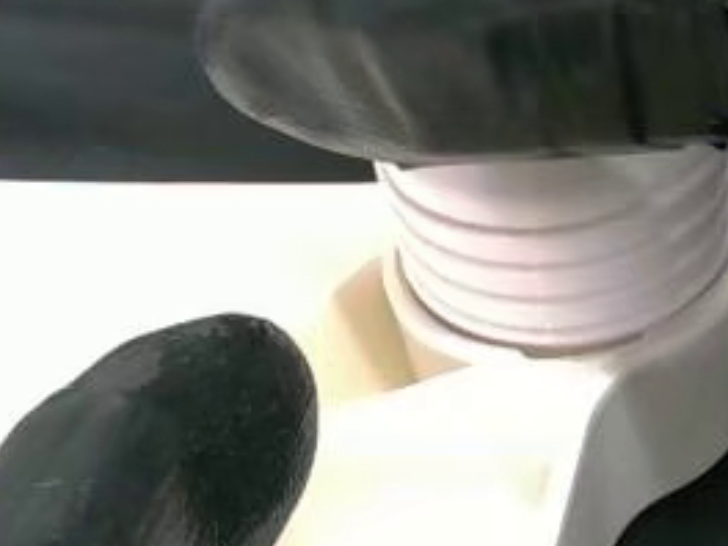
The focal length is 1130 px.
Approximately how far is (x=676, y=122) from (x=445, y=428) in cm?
7.3

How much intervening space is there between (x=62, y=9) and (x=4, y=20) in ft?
0.061

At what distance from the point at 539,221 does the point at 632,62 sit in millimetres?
50

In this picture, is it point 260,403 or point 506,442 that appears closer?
point 260,403

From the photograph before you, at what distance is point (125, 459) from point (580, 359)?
0.316ft

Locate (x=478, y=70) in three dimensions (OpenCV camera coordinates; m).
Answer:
(0.011, -0.019, 0.107)

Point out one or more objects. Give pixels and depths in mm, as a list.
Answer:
- white socket collar (718, 335): 161 mm

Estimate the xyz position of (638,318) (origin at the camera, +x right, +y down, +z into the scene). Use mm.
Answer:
(38, 6, 157)

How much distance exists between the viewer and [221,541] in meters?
0.084

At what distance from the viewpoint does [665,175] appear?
0.471 ft

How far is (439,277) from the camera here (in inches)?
6.48

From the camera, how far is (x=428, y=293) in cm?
17.0

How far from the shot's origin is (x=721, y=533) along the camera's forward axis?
18.1 centimetres

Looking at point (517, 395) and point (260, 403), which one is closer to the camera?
point (260, 403)

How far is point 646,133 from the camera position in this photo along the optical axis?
0.344ft

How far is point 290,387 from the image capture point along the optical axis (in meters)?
0.099

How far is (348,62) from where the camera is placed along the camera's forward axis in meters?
0.115
